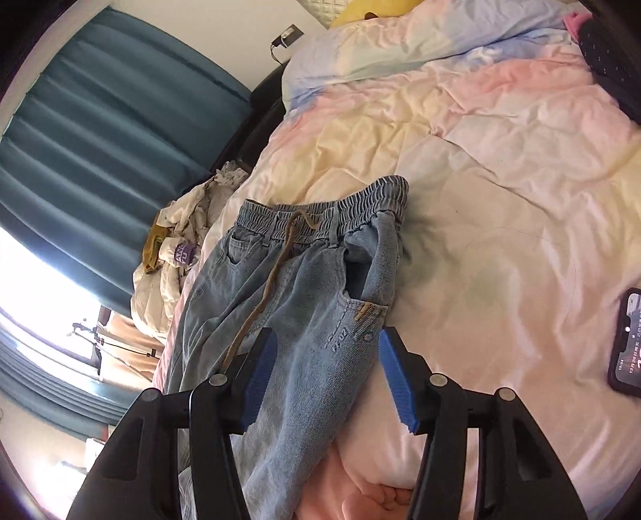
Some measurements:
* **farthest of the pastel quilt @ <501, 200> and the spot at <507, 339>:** pastel quilt @ <501, 200>
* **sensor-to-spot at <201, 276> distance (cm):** 48
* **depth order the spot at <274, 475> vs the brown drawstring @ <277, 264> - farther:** brown drawstring @ <277, 264>
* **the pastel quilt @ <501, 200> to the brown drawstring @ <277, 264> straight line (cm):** 28
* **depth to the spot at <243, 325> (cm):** 31
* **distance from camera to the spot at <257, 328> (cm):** 31
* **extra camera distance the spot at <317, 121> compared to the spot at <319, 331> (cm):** 25
